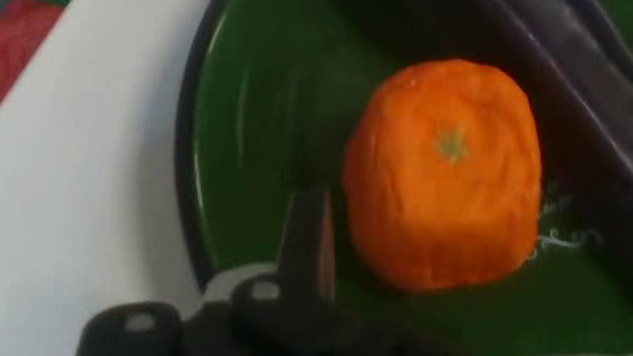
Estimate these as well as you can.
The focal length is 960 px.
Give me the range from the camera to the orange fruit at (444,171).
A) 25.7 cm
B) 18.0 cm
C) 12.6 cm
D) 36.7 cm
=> A) 25.7 cm
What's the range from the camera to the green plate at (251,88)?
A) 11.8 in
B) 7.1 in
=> A) 11.8 in
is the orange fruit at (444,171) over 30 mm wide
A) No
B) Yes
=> B) Yes
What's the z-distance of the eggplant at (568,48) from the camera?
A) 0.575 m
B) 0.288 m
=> B) 0.288 m
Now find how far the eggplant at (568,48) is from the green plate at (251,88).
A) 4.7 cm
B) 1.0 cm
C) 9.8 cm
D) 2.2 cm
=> C) 9.8 cm
